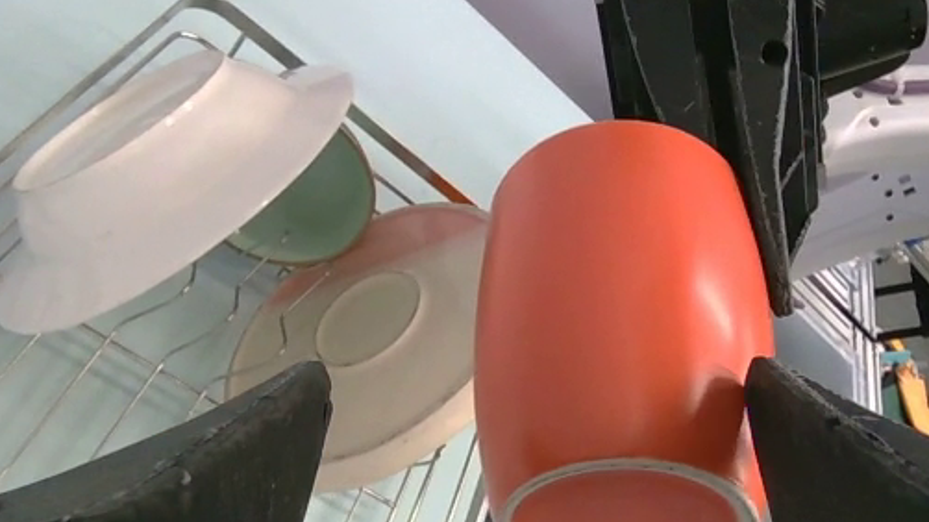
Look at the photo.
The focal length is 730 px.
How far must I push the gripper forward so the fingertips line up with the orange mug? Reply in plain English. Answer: 0.014m more.
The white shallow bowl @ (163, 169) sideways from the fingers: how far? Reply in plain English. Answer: 0.166m left.
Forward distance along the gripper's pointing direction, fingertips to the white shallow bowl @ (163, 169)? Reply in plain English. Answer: Around 0.164m forward.
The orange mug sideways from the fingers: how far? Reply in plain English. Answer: Best guess: 0.020m right.
